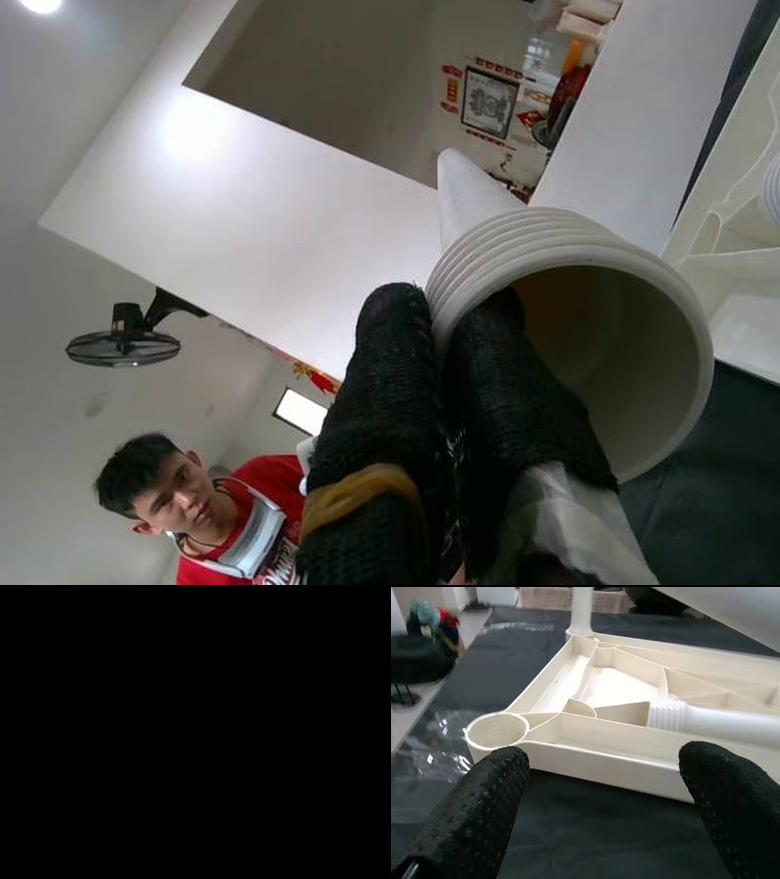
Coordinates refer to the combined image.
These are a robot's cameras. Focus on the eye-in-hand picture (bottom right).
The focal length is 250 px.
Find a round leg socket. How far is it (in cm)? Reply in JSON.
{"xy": [497, 730], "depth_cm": 21.0}
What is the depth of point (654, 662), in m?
0.393
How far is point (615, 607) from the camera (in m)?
0.979
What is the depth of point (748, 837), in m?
0.063
